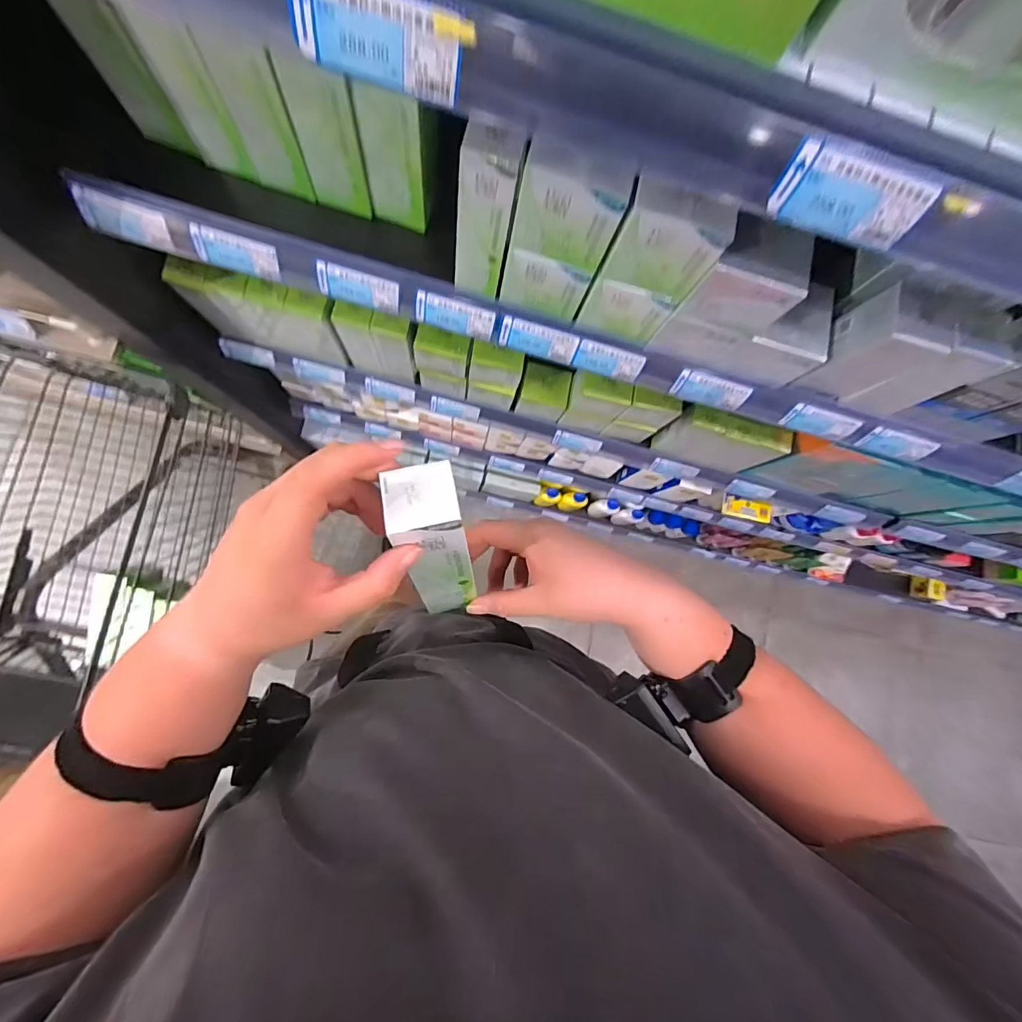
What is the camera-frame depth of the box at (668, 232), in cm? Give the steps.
Opposite edges: (695, 192), (655, 298)
True size across the view ≈ 8.8 cm
Size in the image = sqrt((695 - 655)^2 + (298 - 192)^2) = 113 px
Focal length ≈ 460 px
Depth = focal length * true size / size in the image = 460 * 8.8 / 113 = 35.8 cm
